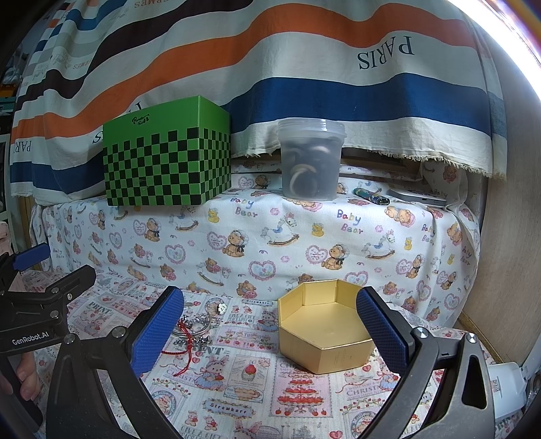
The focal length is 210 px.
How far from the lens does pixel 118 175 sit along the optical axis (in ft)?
0.752

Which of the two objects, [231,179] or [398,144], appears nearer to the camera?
[398,144]

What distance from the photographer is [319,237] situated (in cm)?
25.3

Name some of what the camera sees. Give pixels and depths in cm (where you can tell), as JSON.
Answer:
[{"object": "lidded plastic tub", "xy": [311, 159], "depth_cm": 24.1}, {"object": "wooden wall", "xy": [507, 236]}, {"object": "lighter", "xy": [370, 196], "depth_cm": 26.5}, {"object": "empty gold hexagonal box", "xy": [325, 333], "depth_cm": 21.4}]

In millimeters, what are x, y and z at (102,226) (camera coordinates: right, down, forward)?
(-303, -3, 285)

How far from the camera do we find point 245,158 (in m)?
0.344

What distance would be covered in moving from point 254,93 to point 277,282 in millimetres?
269

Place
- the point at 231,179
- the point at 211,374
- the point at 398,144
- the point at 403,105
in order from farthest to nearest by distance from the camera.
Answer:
the point at 231,179, the point at 398,144, the point at 403,105, the point at 211,374

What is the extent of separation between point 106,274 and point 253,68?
453 mm

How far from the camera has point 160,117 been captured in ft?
0.652

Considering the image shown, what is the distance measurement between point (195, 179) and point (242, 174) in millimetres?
136

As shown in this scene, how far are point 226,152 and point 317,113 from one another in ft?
0.509

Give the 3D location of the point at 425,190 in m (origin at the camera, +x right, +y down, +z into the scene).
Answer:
(0.288, -0.069, 0.303)

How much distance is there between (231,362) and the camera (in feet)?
0.573

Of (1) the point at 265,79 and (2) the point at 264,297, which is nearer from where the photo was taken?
(1) the point at 265,79

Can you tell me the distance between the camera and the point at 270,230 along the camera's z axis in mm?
256

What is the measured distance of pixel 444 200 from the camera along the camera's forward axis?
24.6 centimetres

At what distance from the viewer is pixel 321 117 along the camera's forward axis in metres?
0.283
